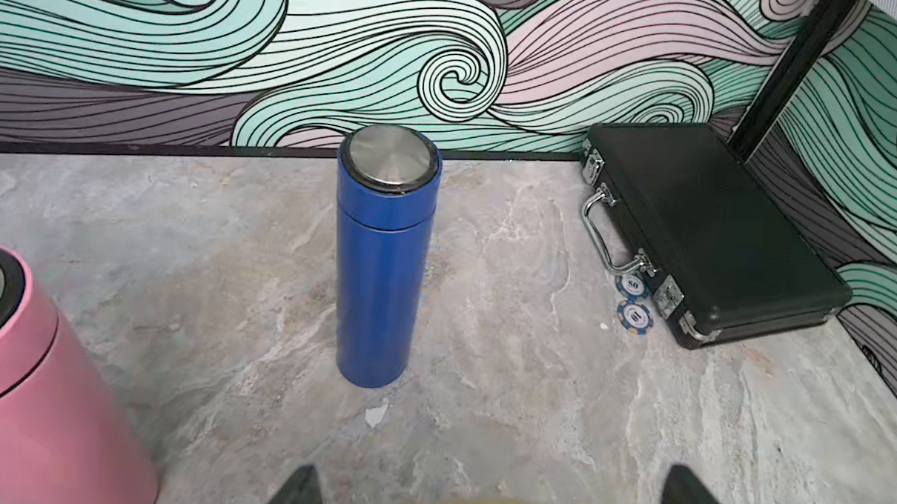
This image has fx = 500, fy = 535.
Prompt: How wide should I open the fingers to get around the lid near 390,156?
Response: 57 millimetres

Prompt: Please compare the black case near 735,276 and the lid near 390,156 and say which is nearer to the camera.
Response: The lid

Prompt: what is distance between the black case near 735,276 and the lid near 390,156
Response: 409 millimetres

